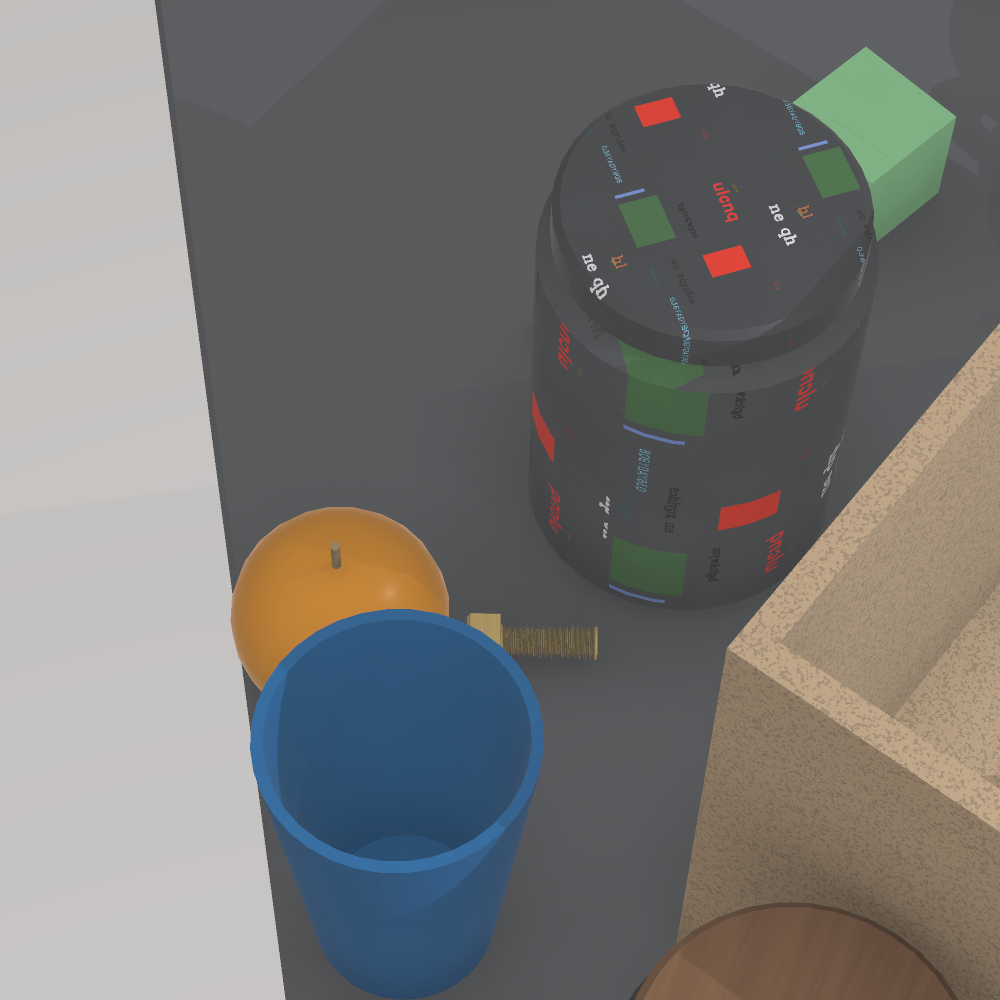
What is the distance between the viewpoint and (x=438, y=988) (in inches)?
29.12

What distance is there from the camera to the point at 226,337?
2.798 ft

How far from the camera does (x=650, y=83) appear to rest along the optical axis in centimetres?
90.7

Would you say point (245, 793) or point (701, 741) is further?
point (245, 793)

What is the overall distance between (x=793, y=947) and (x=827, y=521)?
0.210 meters

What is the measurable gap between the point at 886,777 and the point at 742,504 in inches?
6.42

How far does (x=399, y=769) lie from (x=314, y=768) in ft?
0.102

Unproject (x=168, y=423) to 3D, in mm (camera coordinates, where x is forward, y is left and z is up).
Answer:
(1596, 190, 44)

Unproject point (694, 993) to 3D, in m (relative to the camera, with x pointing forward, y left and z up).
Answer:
(0.631, -0.044, -0.112)

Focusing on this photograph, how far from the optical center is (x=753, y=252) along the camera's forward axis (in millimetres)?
700

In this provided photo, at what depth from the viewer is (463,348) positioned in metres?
0.852

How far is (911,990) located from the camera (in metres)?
0.632

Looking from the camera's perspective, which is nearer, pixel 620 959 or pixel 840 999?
pixel 840 999

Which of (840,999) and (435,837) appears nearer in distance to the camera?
(840,999)

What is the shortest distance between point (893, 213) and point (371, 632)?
270 mm

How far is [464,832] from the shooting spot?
74.9 cm

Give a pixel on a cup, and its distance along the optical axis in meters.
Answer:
(399, 784), 0.742 meters

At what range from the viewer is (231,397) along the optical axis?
0.842 m
